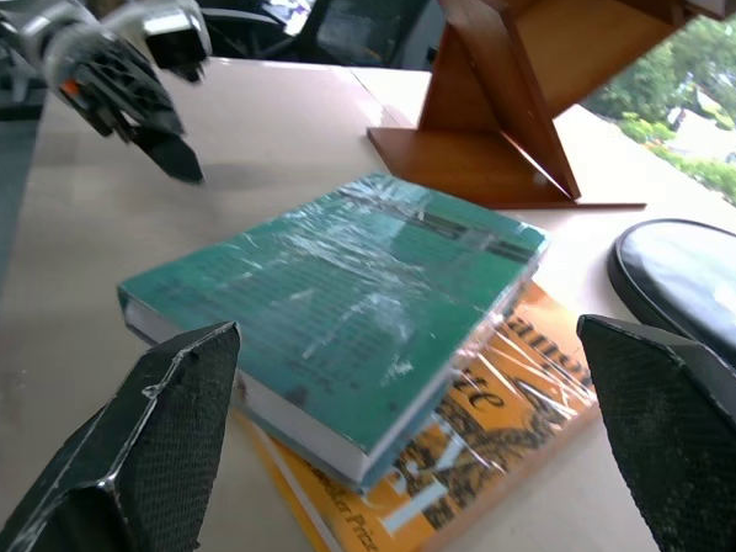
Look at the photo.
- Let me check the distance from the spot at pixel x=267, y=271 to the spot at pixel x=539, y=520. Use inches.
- 7.0 inches.
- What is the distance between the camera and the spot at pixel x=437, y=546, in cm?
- 19.8 centimetres.
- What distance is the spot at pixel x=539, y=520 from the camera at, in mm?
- 226 millimetres.
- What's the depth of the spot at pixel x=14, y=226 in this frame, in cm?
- 32.1 centimetres.
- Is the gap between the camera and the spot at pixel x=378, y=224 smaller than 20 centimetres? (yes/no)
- No.
